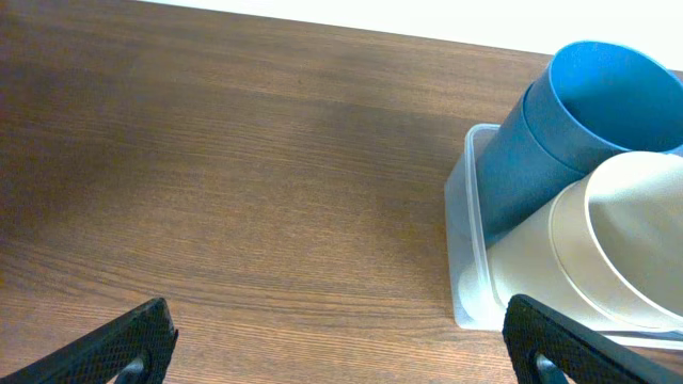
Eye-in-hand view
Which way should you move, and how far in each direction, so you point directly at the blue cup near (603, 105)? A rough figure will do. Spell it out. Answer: right by eight inches, up by one inch
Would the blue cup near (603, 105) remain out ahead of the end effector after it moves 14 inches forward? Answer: no
